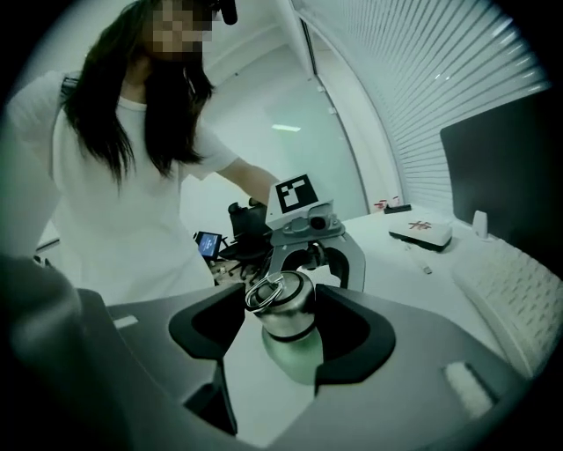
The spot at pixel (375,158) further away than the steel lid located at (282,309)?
yes
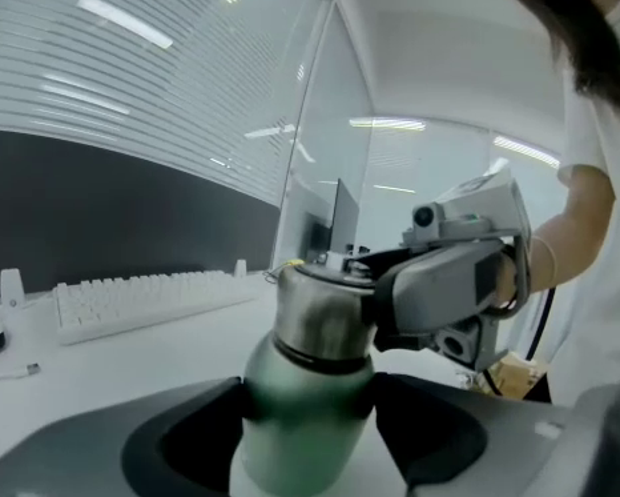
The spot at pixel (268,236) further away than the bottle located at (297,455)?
yes
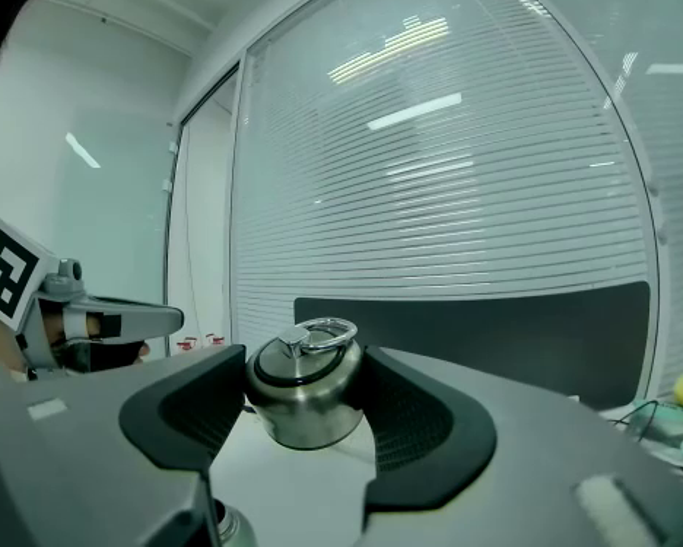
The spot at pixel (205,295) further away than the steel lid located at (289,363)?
yes
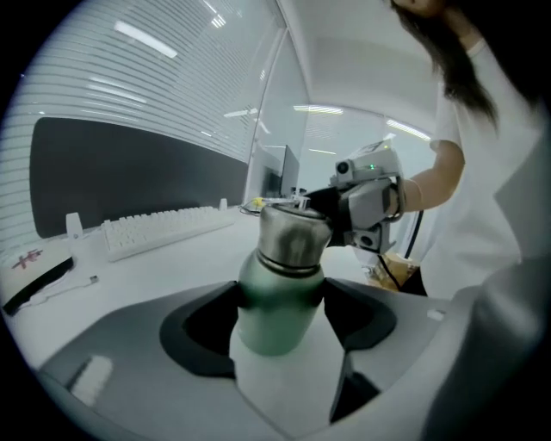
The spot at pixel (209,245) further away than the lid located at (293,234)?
yes
